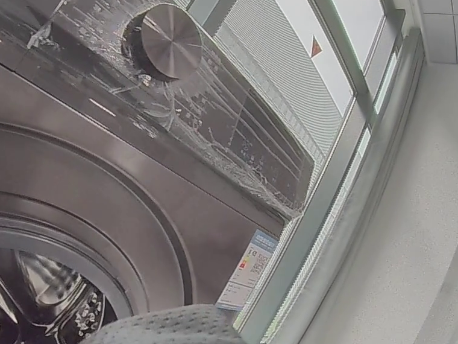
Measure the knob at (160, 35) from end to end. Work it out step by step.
Physical span ≈ 5.8 cm
Edges: (145, 11), (186, 77)
Apparent span = √((186 - 145)² + (77 - 11)²) = 78 px
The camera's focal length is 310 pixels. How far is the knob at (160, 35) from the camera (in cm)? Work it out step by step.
Distance from the camera = focal length · physical span / apparent span = 310 · 5.8 / 78 = 23.1 cm
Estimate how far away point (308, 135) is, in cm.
185.4
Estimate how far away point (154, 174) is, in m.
0.265
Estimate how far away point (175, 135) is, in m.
0.262
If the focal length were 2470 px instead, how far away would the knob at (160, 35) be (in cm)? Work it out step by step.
Distance from the camera = focal length · physical span / apparent span = 2470 · 5.8 / 78 = 183.7 cm
